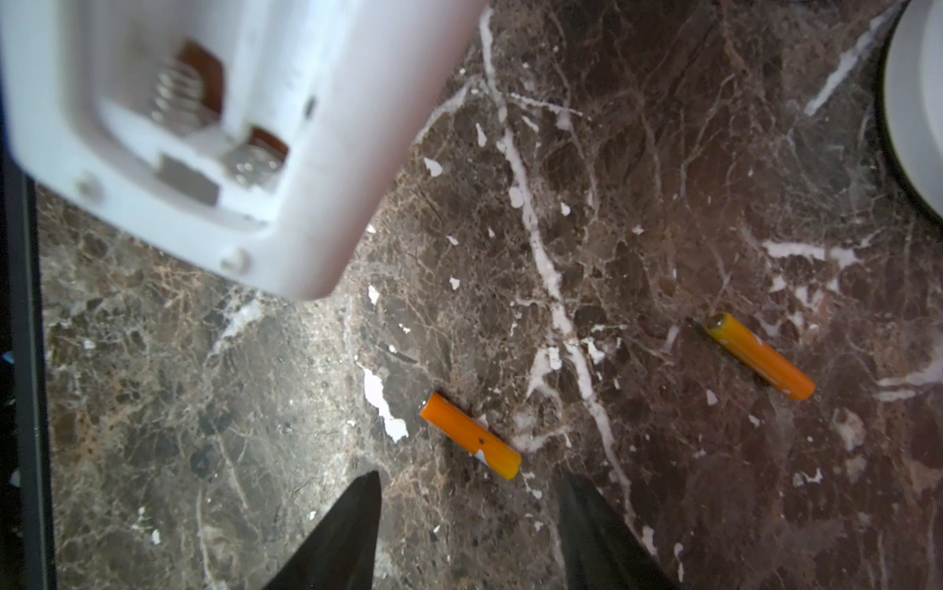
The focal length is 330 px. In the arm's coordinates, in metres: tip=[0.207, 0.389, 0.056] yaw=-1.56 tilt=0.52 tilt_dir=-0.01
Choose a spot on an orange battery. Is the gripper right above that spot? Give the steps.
Orange battery: at (440, 412)
Spot straight below the gripper: (462, 450)
Offset right in the image ≈ -0.009 m
Offset up in the image ≈ 0.014 m
Image right, in the arm's axes = (cos(yaw), sin(yaw)) = (cos(-1.56), sin(-1.56)) = (0.011, -1.000)
Image up, in the arm's axes = (-sin(yaw), cos(yaw)) = (1.000, 0.011)
Move = offset right × image right + offset up × image up = -0.009 × (0.011, -1.000) + 0.014 × (1.000, 0.011) = (0.014, 0.009) m
Goal = tip + move = (0.207, 0.389) + (0.014, 0.009) = (0.221, 0.398) m
Distance to move = √(0.014² + 0.009²) = 0.017 m
Lined up (within 0.02 m)? 0.017 < 0.02, so yes
